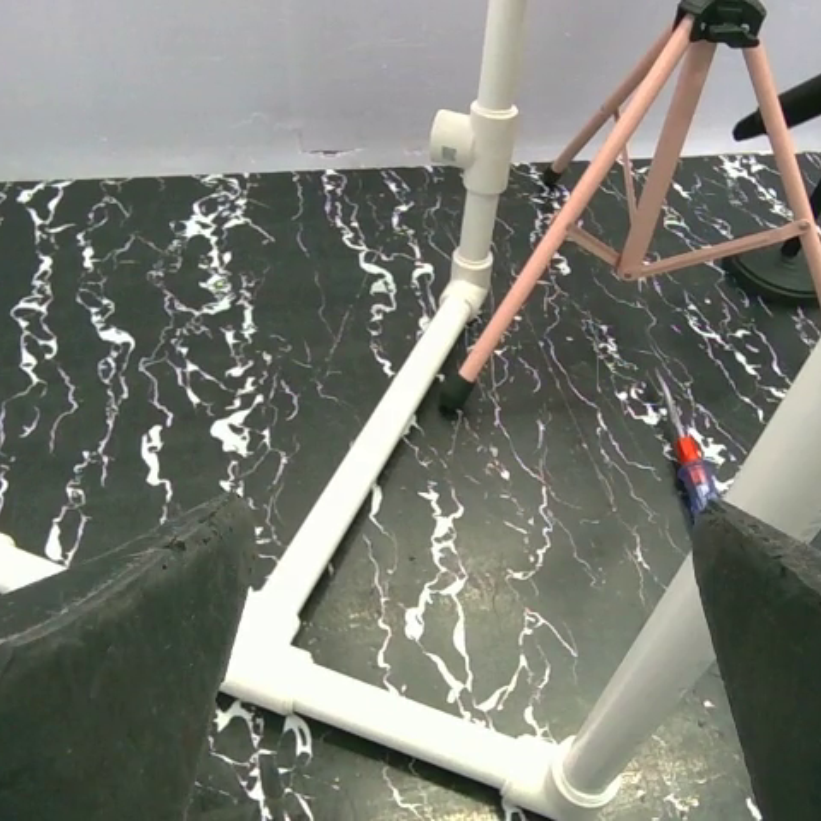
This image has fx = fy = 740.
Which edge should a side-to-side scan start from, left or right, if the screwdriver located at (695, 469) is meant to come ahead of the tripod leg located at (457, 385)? Right.
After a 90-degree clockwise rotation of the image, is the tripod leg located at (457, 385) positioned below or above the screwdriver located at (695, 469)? Above.
